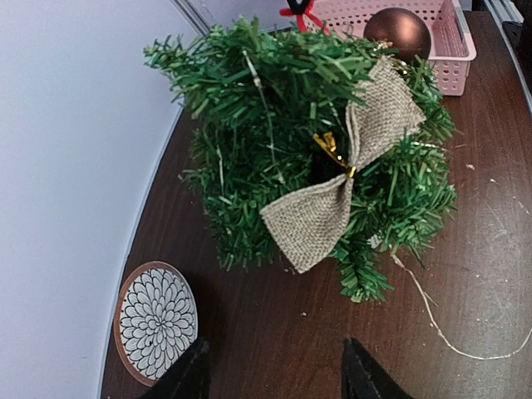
Which statement about distance from the camera is true: the burlap bow is nearer or the round patterned disc is nearer? -> the burlap bow is nearer
Would the centre of the photo get closer to the ball if the ball were nudged slightly rightward? -> no
Suppose the image is rotated 180 degrees. Which of the ball or the burlap bow would end up nearer the bottom edge? -> the ball
Looking from the camera, on which side of the ball would you find the burlap bow, left or right? -> left
Which of the burlap bow or the round patterned disc could a straight wire from the camera reach using the shorter length? -> the burlap bow
Which side of centre would the round patterned disc appear on in a copy of this photo wrongly mirrored left-to-right twice, left or right? -> left
